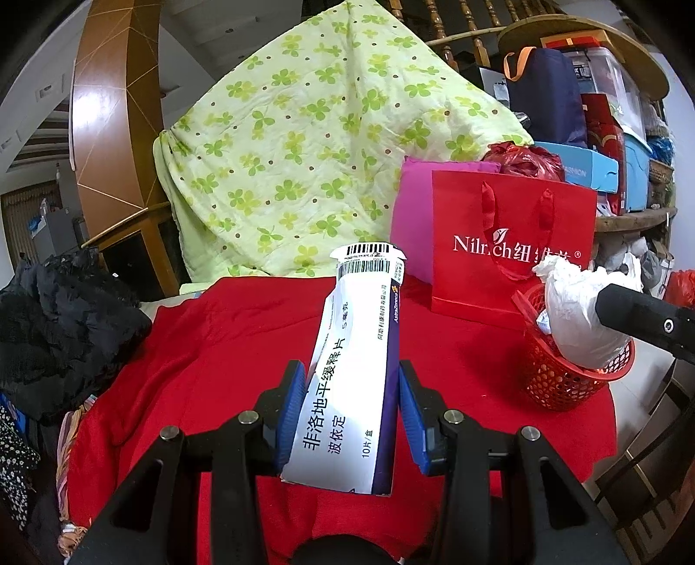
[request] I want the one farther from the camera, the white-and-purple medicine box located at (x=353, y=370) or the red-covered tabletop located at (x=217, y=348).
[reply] The red-covered tabletop
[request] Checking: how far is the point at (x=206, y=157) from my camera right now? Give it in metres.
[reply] 0.917 metres
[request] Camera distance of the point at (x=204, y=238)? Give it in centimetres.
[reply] 104.2 centimetres
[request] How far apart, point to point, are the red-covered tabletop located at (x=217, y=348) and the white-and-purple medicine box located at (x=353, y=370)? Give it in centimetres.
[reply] 65.2 centimetres
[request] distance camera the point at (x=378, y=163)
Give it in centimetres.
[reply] 89.0 centimetres
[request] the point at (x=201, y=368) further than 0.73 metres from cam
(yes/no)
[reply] No
